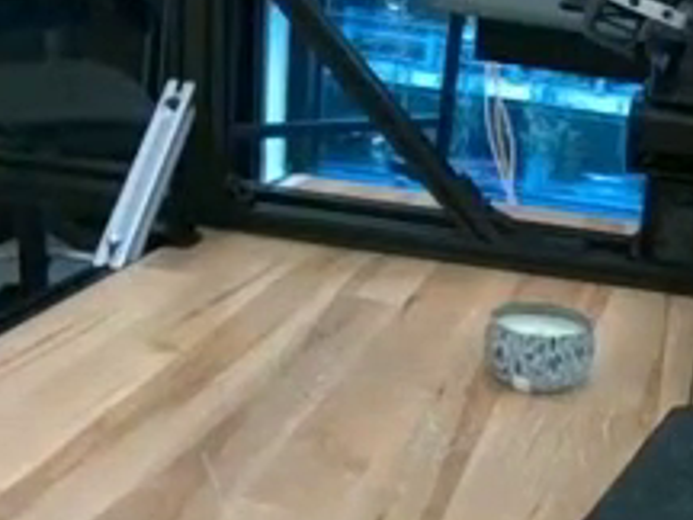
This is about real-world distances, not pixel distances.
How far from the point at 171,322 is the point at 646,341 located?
292 mm

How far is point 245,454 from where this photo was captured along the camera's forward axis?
0.506 m

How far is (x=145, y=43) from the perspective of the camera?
0.887m

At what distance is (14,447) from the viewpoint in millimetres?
513

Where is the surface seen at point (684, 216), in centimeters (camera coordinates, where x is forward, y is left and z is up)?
(72.5, -24.4, 3.2)

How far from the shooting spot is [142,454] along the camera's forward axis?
50.6cm

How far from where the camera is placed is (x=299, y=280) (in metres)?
0.739

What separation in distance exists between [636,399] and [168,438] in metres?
0.245

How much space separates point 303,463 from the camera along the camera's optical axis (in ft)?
1.636

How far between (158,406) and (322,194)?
0.364 meters

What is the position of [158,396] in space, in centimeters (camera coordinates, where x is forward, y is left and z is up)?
(56.5, 9.0, -6.9)

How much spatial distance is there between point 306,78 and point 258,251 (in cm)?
16.9

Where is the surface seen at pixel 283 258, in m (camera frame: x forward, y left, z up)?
(0.784, 0.040, 0.001)

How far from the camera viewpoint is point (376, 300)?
0.709m

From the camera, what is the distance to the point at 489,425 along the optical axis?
1.755ft

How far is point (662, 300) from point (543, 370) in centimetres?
20.6

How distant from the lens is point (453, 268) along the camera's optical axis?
783mm

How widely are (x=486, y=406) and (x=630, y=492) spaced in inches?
18.99
